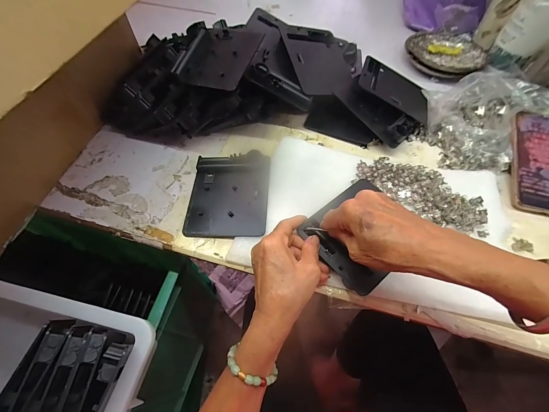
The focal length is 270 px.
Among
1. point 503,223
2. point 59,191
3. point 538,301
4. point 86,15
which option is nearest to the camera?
point 538,301

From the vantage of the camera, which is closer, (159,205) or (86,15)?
(86,15)

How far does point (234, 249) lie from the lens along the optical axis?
1.092 feet

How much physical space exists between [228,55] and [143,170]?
21.2 centimetres

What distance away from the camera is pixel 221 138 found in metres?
0.438

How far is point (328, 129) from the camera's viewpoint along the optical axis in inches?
17.46

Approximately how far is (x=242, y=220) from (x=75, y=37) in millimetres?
248

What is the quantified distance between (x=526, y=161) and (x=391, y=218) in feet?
0.999

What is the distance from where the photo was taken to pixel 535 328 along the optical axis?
0.198 m

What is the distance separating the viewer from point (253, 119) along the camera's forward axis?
0.412 meters

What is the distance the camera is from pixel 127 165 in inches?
16.10

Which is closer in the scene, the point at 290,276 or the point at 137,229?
the point at 290,276

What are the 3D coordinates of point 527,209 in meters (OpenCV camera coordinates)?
(0.343, 0.005, 0.361)

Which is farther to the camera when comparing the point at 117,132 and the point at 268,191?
the point at 117,132

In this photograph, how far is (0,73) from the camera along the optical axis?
19.9 centimetres

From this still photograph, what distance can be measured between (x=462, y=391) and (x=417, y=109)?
3.239 ft

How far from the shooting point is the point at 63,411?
0.226 m

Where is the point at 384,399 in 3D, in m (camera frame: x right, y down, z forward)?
(0.188, 0.332, 0.456)

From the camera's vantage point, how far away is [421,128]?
432mm

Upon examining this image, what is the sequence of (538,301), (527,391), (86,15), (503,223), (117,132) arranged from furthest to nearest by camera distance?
(527,391) > (117,132) > (503,223) > (86,15) > (538,301)

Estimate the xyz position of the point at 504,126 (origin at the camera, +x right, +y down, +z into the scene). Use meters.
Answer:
(0.353, -0.122, 0.408)

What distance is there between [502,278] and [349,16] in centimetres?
69.8
